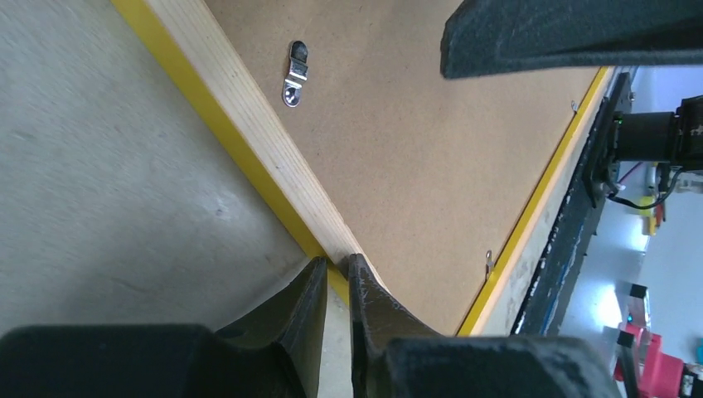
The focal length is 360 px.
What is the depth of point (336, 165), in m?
0.156
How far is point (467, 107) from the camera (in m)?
0.224
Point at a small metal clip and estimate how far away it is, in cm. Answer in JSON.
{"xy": [296, 78], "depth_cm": 13.5}
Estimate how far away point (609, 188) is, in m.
0.485
